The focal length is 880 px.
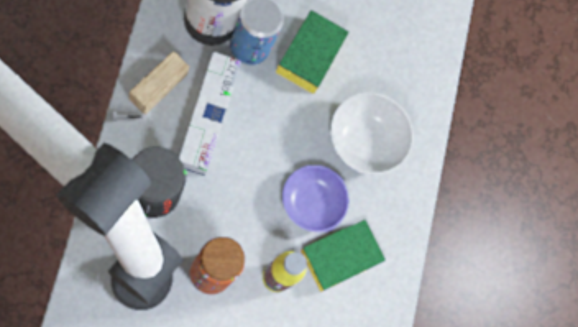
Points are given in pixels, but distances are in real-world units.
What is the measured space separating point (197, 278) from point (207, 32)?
1.282ft

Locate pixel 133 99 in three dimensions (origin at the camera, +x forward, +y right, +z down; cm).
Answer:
(135.1, -23.9, -9.8)

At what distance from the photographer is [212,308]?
51.79 inches

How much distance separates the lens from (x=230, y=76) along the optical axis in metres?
1.38

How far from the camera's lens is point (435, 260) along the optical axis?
206.0 centimetres

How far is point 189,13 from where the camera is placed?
136.9cm

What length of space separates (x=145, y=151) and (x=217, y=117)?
0.16m

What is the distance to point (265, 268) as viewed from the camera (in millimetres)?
1331

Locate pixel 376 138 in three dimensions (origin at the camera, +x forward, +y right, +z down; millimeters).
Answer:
(1439, 143, -40)

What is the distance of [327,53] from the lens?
142.5 centimetres

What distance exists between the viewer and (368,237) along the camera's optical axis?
4.485ft

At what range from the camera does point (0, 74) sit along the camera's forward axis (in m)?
0.95
